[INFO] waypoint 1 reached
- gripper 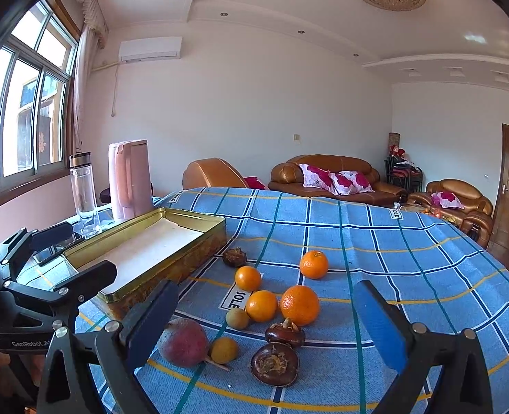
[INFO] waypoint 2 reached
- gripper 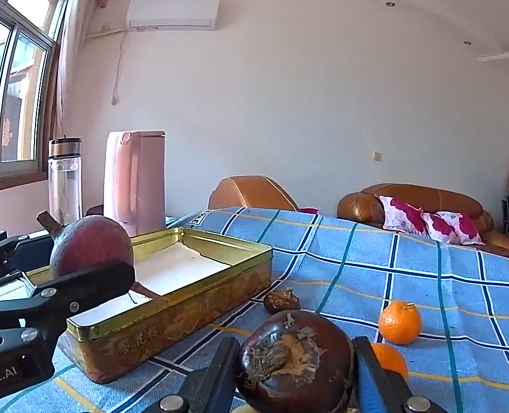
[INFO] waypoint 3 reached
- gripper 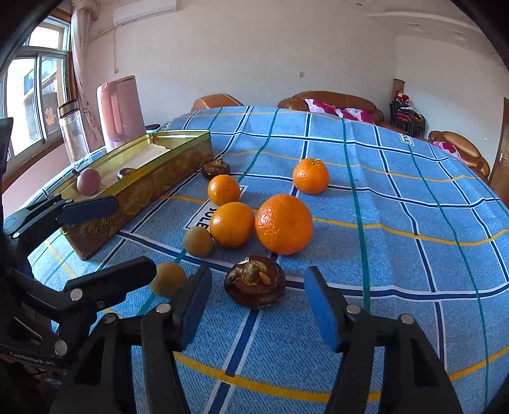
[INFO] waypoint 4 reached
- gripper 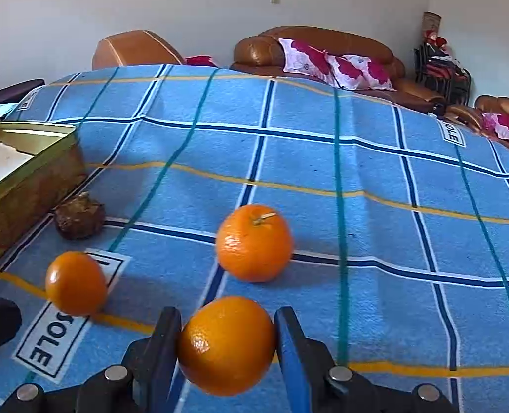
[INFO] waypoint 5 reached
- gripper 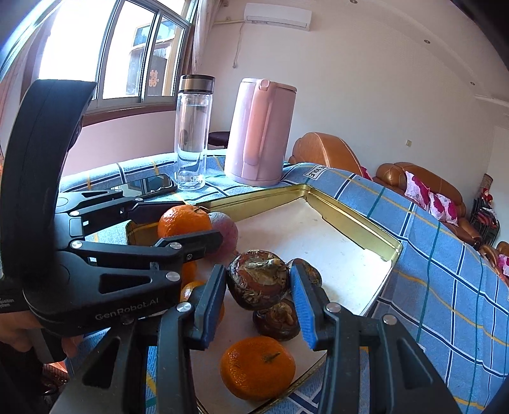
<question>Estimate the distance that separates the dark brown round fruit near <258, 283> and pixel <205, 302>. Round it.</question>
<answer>0.04 m.</answer>
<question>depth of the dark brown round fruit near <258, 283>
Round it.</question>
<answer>0.11 m.</answer>
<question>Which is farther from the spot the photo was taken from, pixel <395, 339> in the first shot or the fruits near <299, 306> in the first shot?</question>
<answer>The fruits near <299, 306> in the first shot.</answer>
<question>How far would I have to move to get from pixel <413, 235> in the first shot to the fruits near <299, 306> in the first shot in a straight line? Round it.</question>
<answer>0.37 m.</answer>
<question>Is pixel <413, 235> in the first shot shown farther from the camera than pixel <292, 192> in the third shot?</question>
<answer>Yes.</answer>
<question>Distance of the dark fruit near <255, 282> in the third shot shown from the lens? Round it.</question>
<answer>0.12 m.</answer>
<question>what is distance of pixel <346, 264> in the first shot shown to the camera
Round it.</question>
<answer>0.34 m.</answer>
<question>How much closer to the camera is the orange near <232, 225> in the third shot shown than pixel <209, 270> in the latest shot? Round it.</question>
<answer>0.04 m.</answer>
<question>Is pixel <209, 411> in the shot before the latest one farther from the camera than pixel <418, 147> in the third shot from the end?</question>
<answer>No.</answer>
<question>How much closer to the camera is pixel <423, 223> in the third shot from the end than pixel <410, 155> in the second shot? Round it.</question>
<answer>2.80 m.</answer>
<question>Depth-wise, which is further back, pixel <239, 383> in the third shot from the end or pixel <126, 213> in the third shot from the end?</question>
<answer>Pixel <126, 213> in the third shot from the end.</answer>
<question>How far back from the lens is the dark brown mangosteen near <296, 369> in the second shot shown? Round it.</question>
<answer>0.09 m.</answer>
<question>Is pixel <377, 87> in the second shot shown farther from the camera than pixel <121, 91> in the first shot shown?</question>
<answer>Yes.</answer>
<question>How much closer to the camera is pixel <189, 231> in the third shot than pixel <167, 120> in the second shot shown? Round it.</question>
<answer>2.36 m.</answer>
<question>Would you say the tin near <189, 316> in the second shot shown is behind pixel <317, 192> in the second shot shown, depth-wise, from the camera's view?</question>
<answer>No.</answer>
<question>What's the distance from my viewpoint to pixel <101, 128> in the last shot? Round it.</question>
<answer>0.86 m.</answer>
